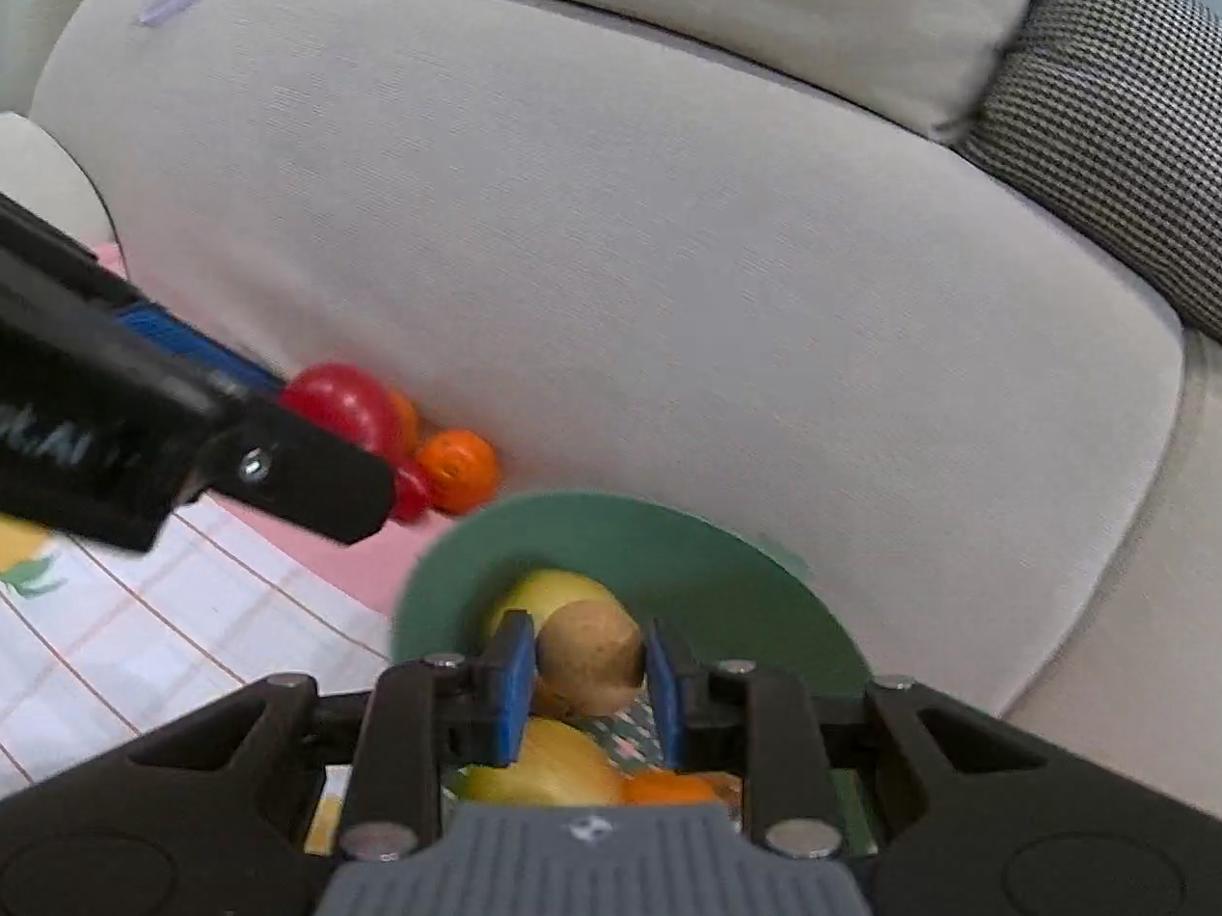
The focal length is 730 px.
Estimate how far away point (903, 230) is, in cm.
32.7
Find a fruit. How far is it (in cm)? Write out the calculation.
Position in the image: (461, 467)
Opposite edges: (431, 481), (496, 455)
Span in the image = sqrt((496 - 431)^2 + (481 - 455)^2) = 70 px
True span: about 3.8 cm
Depth = focal length * true span / span in the image = 730 * 3.8 / 70 = 39.6 cm
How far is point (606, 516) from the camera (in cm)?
30.4
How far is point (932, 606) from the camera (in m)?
0.353
